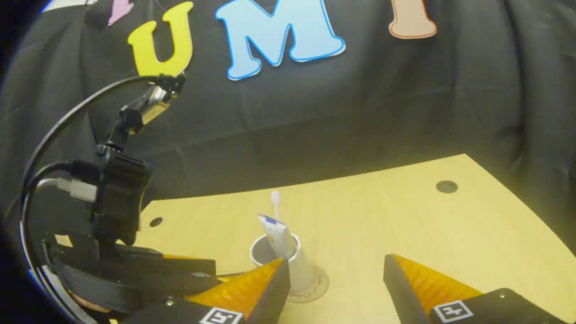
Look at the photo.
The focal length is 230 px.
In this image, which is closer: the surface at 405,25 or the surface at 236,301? surface at 236,301
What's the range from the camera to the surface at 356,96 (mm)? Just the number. 572
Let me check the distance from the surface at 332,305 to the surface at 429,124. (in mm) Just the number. 583
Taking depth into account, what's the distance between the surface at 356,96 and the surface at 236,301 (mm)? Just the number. 594
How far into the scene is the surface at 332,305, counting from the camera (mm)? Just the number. 271
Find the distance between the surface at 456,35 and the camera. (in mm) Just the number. 414
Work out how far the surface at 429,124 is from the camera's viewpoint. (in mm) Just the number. 557
